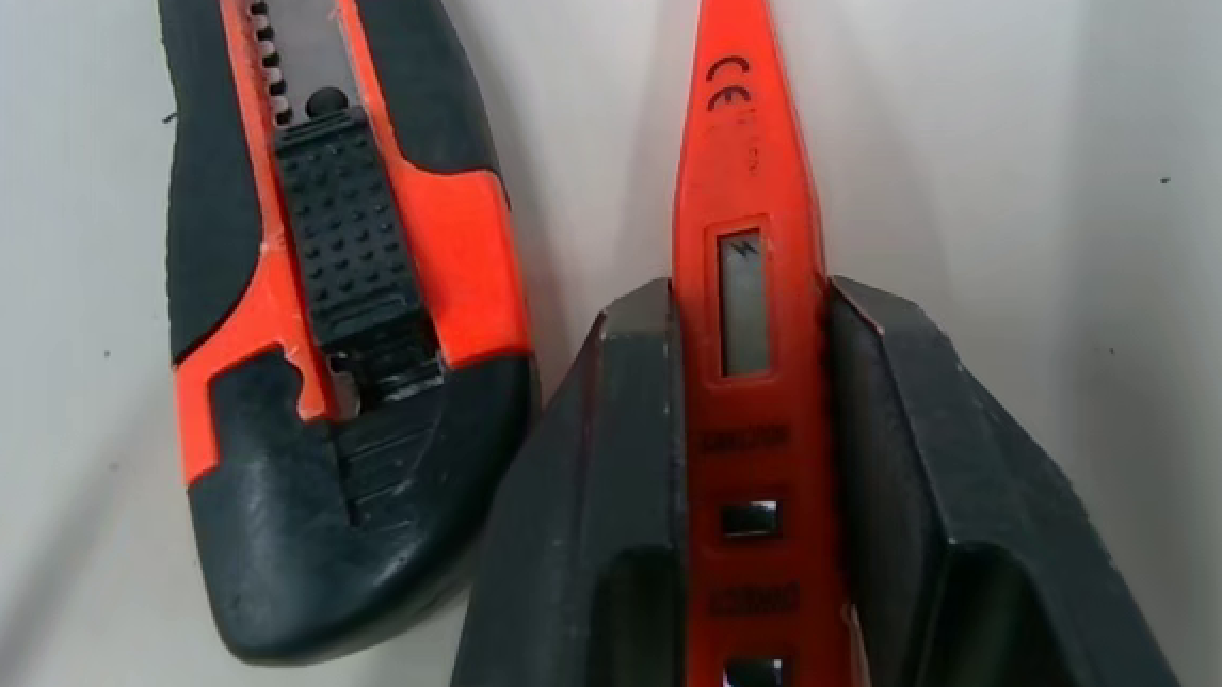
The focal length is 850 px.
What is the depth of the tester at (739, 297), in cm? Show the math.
Real size ~ 1.6 cm
Endpoints: (675, 300), (826, 295)
Size in pixels = sqrt((826 - 675)**2 + (300 - 295)**2) = 151 px
Depth = focal length * real size / size in pixels = 850 * 1.6 / 151 = 9.0 cm
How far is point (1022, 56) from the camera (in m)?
0.112
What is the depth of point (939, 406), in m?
0.069
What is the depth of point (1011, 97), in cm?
11.0
